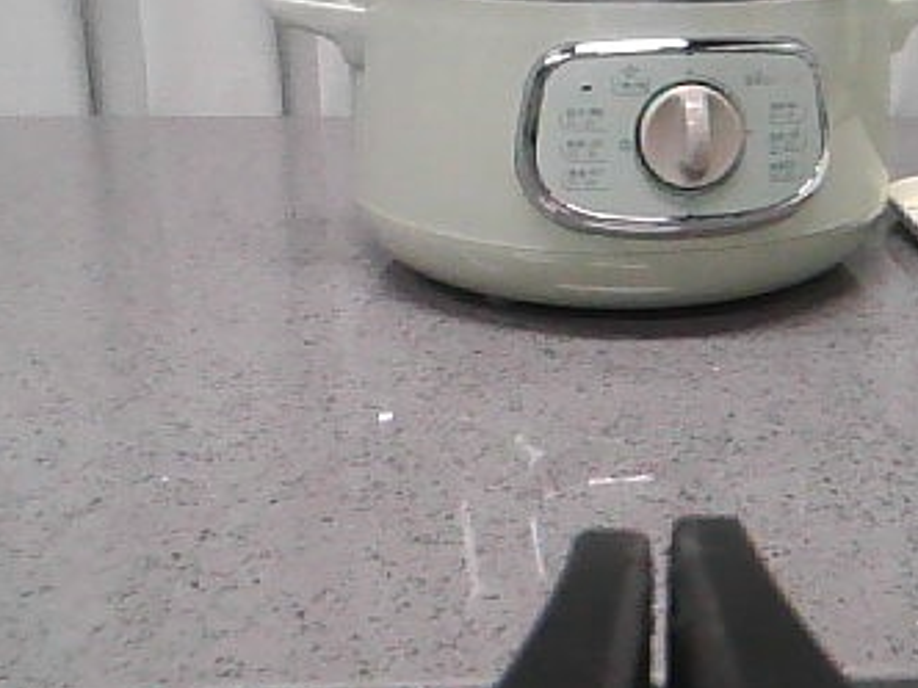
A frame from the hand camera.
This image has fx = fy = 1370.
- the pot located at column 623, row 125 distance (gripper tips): 16 in
